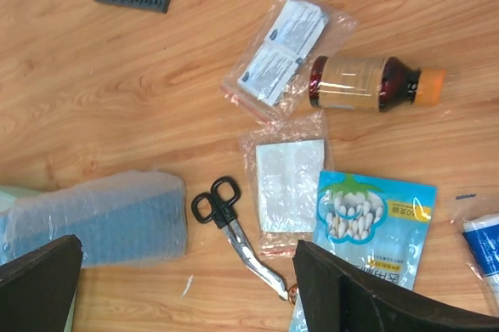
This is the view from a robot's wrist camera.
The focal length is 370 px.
**How wide does the brown medicine bottle measure?**
1.6 inches or so.

